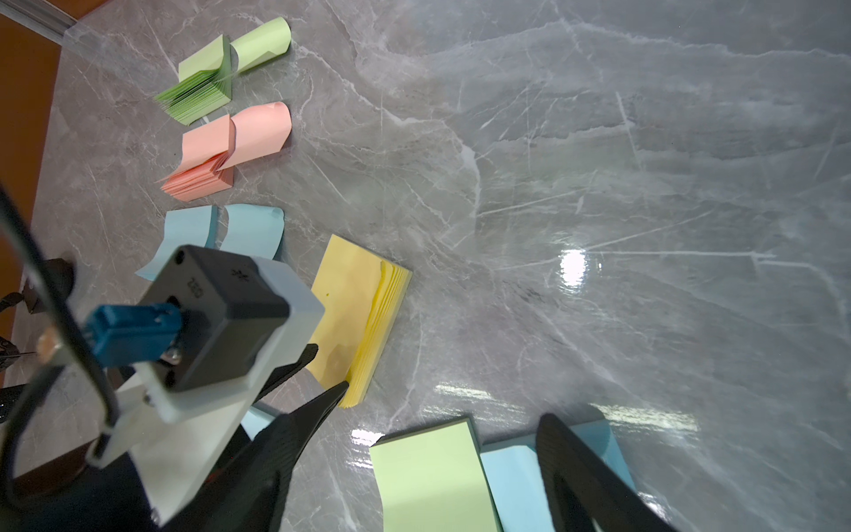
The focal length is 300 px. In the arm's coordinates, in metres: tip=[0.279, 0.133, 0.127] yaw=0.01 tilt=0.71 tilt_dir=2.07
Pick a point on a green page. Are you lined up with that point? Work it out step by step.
Green page: at (430, 475)
Spot straight below the gripper: (482, 366)
Offset right in the image ≈ -0.035 m
Offset up in the image ≈ -0.068 m
Image right, in the arm's axes = (cos(yaw), sin(yaw)) = (cos(0.01), sin(0.01)) = (1.000, 0.010)
Image up, in the arm's axes = (-sin(yaw), cos(yaw)) = (-0.010, 1.000)
Move = offset right × image right + offset up × image up = -0.035 × (1.000, 0.010) + (-0.068) × (-0.010, 1.000) = (-0.034, -0.068) m
Goal = tip + move = (0.279, 0.133) + (-0.034, -0.068) = (0.245, 0.065) m
Distance to move = √((-0.034)² + (-0.068)²) = 0.076 m
Lined up (within 0.02 m)? 0.076 ≥ 0.02, so no
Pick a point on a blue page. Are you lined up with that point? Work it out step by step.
Blue page: at (190, 224)
Spot straight below the gripper: (482, 366)
Offset right in the image ≈ -0.308 m
Offset up in the image ≈ 0.116 m
Image right, in the arm's axes = (cos(yaw), sin(yaw)) = (cos(0.01), sin(0.01)) = (1.000, 0.010)
Image up, in the arm's axes = (-sin(yaw), cos(yaw)) = (-0.010, 1.000)
Move = offset right × image right + offset up × image up = -0.308 × (1.000, 0.010) + 0.116 × (-0.010, 1.000) = (-0.309, 0.113) m
Goal = tip + move = (0.279, 0.133) + (-0.309, 0.113) = (-0.030, 0.246) m
Distance to move = √((-0.309)² + 0.113²) = 0.329 m
Lined up (within 0.02 m)? 0.329 ≥ 0.02, so no
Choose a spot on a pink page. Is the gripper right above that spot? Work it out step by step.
Pink page: at (264, 123)
Spot straight below the gripper: (482, 366)
Offset right in the image ≈ -0.212 m
Offset up in the image ≈ 0.207 m
Image right, in the arm's axes = (cos(yaw), sin(yaw)) = (cos(0.01), sin(0.01)) = (1.000, 0.010)
Image up, in the arm's axes = (-sin(yaw), cos(yaw)) = (-0.010, 1.000)
Move = offset right × image right + offset up × image up = -0.212 × (1.000, 0.010) + 0.207 × (-0.010, 1.000) = (-0.214, 0.205) m
Goal = tip + move = (0.279, 0.133) + (-0.214, 0.205) = (0.065, 0.338) m
Distance to move = √((-0.214)² + 0.205²) = 0.296 m
Lined up (within 0.02 m)? 0.296 ≥ 0.02, so no
